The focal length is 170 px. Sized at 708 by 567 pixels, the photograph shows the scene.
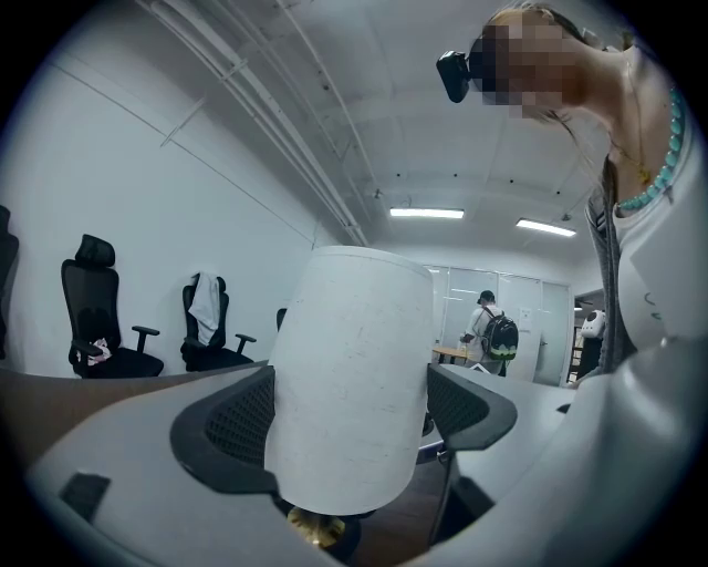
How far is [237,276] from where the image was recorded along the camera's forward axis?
1633mm

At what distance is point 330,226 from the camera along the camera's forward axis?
134.46 inches

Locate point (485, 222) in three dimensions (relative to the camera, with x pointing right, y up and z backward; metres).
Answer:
(3.050, 1.485, -3.198)

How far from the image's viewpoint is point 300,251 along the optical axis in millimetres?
2613

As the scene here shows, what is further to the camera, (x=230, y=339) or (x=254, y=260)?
(x=254, y=260)

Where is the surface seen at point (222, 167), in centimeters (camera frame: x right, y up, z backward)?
(-136.8, 122.6, -125.9)

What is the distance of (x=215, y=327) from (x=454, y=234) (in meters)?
4.468

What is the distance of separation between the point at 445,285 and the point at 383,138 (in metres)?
2.998

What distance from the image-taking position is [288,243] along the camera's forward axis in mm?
2332

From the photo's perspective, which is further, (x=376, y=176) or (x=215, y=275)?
(x=376, y=176)

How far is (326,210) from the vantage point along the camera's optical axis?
10.694 ft

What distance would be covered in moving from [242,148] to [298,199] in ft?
3.700

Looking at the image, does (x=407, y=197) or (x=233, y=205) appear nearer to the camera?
(x=233, y=205)

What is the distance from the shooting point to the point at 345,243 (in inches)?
164.50

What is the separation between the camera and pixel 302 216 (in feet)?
8.476

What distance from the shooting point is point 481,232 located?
10.506 feet

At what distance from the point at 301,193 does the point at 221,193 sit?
138.3 centimetres
